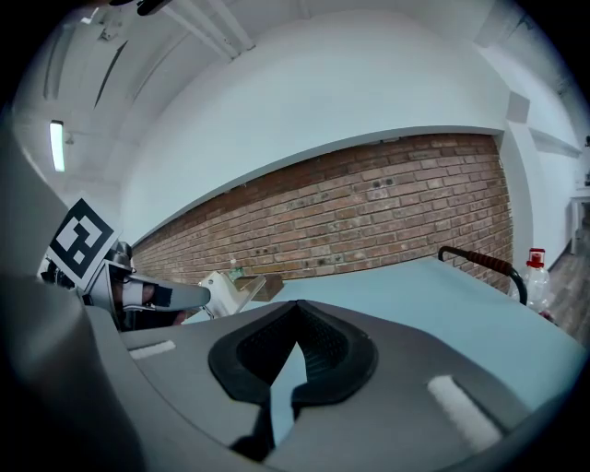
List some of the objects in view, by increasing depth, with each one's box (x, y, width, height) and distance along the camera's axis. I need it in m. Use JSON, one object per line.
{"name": "brown cardboard box", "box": [233, 275, 51, 26], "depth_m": 0.641}
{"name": "clear plastic bottle", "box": [228, 258, 16, 24], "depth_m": 0.732}

